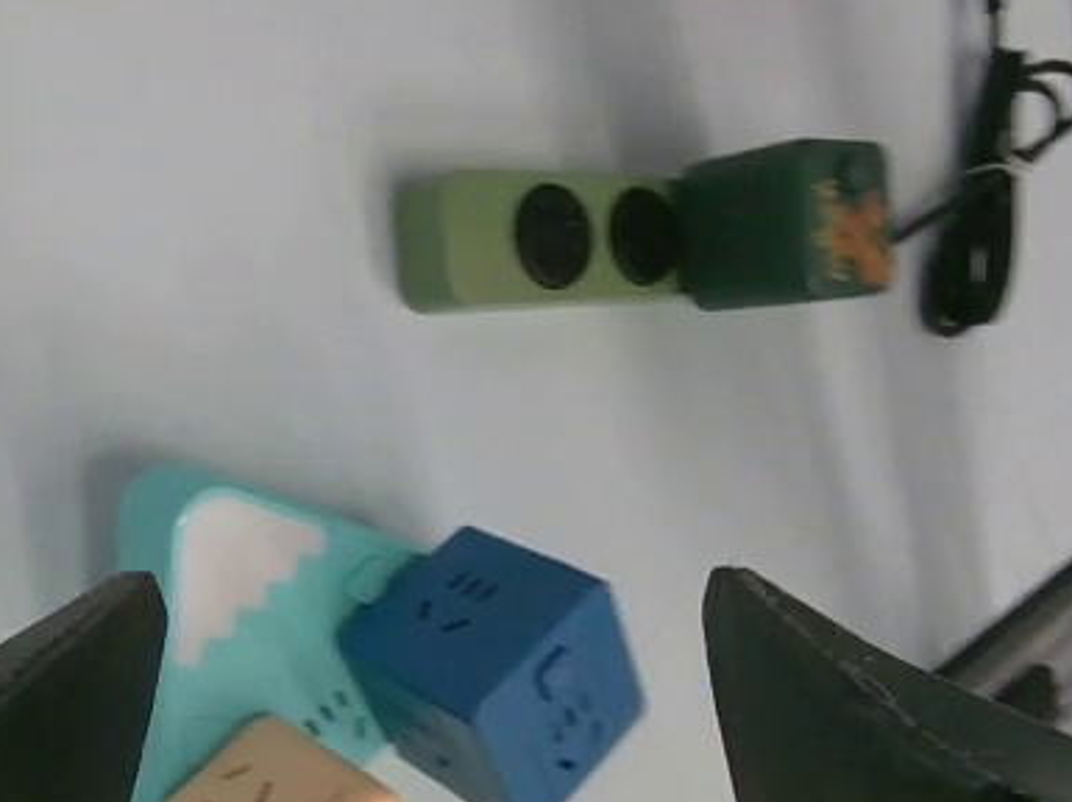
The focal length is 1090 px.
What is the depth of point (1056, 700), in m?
0.658
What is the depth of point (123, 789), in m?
0.132
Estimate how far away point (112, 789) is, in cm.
12.8
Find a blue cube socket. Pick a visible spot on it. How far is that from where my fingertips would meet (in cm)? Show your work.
Where the fingertips would meet: pixel (424, 588), depth ≈ 14.9 cm
Blue cube socket: pixel (491, 661), depth ≈ 29.7 cm
Ahead = object depth - fingertip depth = 29.7 - 14.9 = 14.8 cm
Right of the fingertips ≈ 1.6 cm
Down from the fingertips ≈ 3.7 cm
Distance = √(ahead² + right² + down²) = √(14.8² + 1.6² + 3.7²) = 15.3 cm
